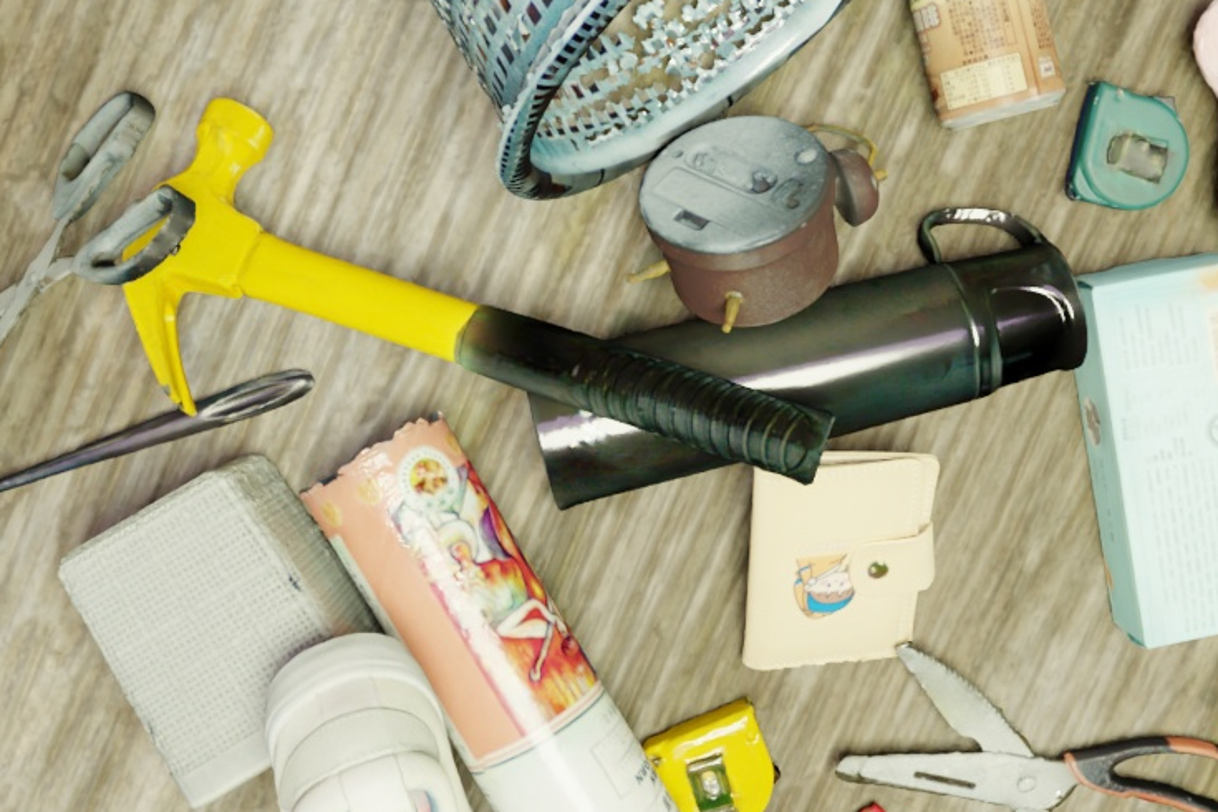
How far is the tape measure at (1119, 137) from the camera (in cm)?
70.7
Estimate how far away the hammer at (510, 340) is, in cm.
61.8
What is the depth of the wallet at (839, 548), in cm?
68.2
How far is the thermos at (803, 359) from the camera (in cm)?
68.0
